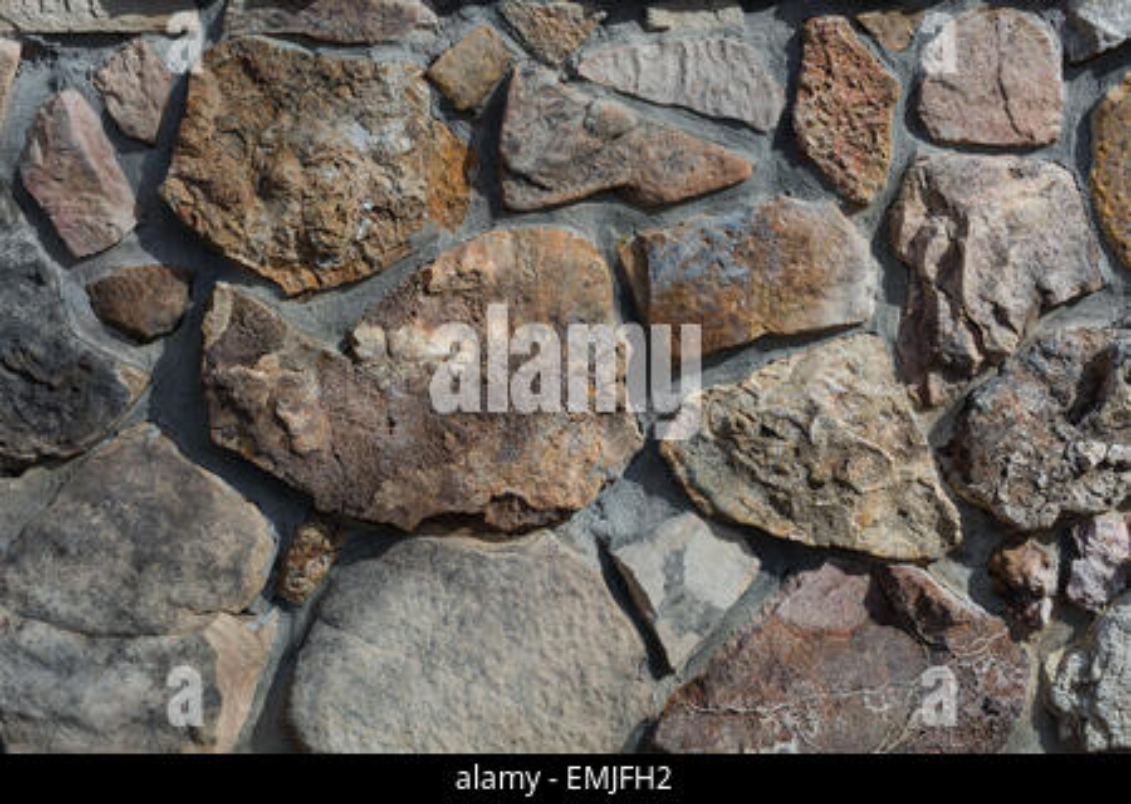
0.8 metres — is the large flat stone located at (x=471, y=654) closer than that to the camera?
No

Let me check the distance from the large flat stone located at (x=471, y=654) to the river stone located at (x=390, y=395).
~0.24 metres

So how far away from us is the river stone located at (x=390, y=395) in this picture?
~1.54 metres

